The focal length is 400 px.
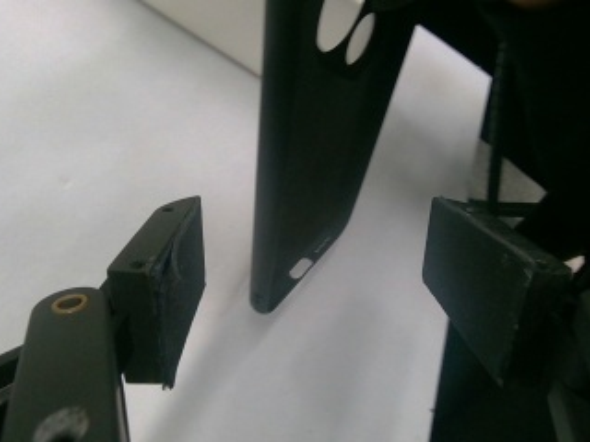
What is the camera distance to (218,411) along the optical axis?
191mm

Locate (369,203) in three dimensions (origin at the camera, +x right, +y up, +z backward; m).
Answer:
(0.055, 0.013, -0.301)

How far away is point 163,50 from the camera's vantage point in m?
0.284

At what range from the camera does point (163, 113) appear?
10.21 inches

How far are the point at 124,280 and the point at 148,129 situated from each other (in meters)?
0.199

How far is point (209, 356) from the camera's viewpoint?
201 millimetres

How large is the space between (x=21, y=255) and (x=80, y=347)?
15.9 centimetres

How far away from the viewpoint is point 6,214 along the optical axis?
189 millimetres

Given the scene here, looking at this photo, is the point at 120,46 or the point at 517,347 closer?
the point at 517,347

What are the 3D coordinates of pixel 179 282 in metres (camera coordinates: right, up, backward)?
(-0.025, -0.014, -0.087)

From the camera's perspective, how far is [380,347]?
0.247 m

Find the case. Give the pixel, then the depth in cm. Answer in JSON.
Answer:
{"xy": [290, 267], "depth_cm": 19.8}

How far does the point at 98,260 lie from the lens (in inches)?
7.80

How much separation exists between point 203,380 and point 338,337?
8.3cm

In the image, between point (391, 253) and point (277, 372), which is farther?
point (391, 253)

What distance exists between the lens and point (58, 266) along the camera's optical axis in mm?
189

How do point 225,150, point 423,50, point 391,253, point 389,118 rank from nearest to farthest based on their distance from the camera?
point 225,150 < point 391,253 < point 389,118 < point 423,50

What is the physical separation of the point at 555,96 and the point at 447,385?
19.1 centimetres
